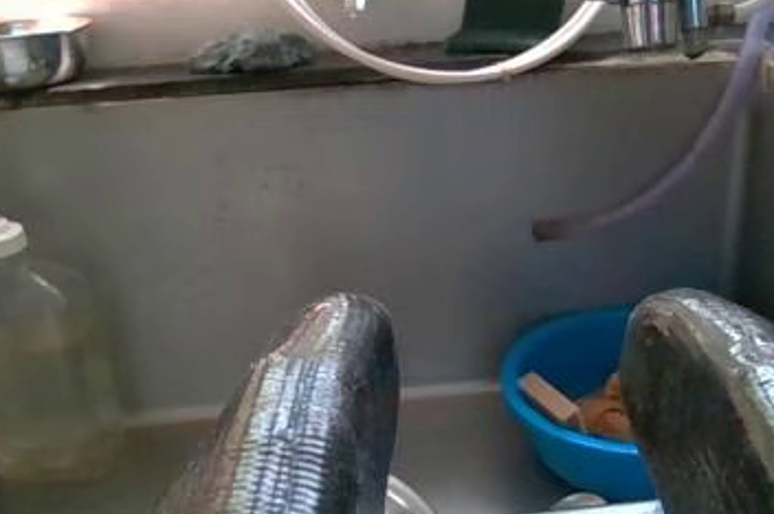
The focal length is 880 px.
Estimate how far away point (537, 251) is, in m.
0.590
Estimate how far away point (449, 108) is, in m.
0.546
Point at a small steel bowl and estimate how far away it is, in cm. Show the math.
Location: (27, 53)
Edge pixels: (11, 23), (15, 91)
Apparent size = √((15 - 11)² + (91 - 23)²) = 68 px
True size ≈ 4.0 cm
Depth = focal length × true size / apparent size = 880 × 4.0 / 68 = 51.8 cm
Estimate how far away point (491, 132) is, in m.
0.556
